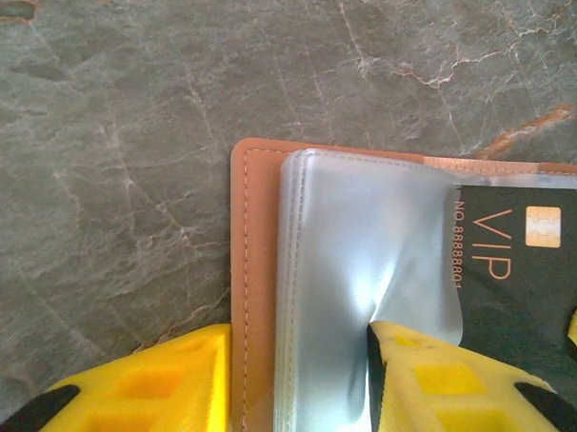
Align with the black credit card located at (533, 270): left or right?
A: left
B: right
Answer:
B
Up or down, and how much, to bring the fingers in line with the black credit card located at (533, 270) in the wrist camera picture, in metres? No need to be exact.
Answer:
0.01m up
